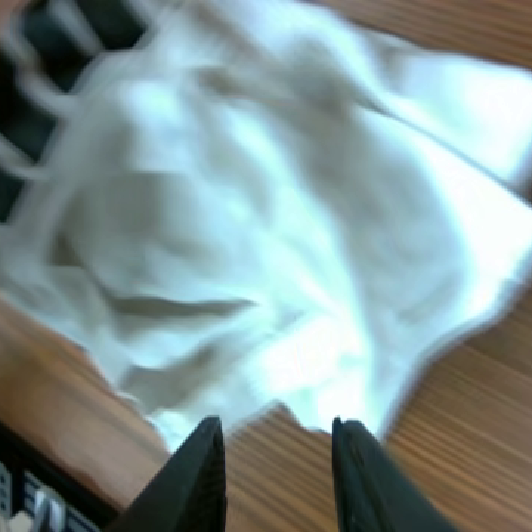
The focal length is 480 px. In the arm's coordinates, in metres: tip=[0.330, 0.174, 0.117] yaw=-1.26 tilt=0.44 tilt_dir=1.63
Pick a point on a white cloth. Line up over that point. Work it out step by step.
White cloth: at (275, 231)
Spot straight below the gripper: (403, 277)
Error right in the picture: about -0.049 m
Error up in the picture: about 0.016 m
Picture right, in the arm's axes = (cos(yaw), sin(yaw)) = (cos(-1.26), sin(-1.26)) = (0.306, -0.952)
Picture up, in the arm's axes = (-sin(yaw), cos(yaw)) = (0.952, 0.306)
Move = error right * picture right + error up * picture up = -0.049 * (0.306, -0.952) + 0.016 * (0.952, 0.306) = (0.000, 0.052) m
Target = tip + move = (0.330, 0.174) + (0.000, 0.052) = (0.330, 0.226) m
Distance to move = sqrt(0.000^2 + 0.052^2) = 0.052 m
Lined up before the move (within 0.02 m)? 0.052 >= 0.02, so no
